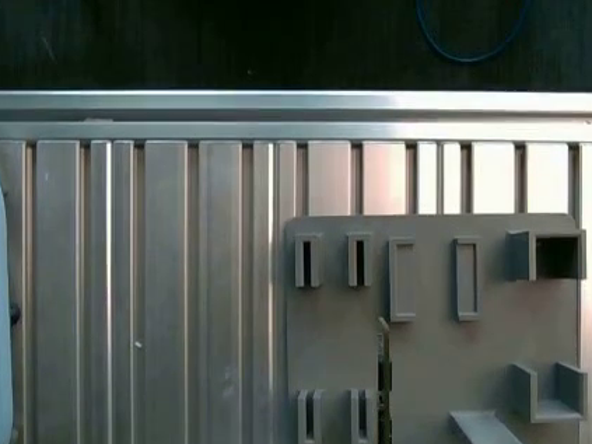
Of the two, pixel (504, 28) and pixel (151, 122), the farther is pixel (504, 28).
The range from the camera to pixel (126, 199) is 16.3 inches.
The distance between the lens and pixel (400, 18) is 47.7 inches.
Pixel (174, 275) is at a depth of 16.1 inches.
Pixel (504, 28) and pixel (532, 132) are 35.9 inches apart.
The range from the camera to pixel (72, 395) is 16.1 inches.
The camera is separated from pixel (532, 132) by 15.6 inches.
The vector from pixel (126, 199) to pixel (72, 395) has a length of 5.8 inches.
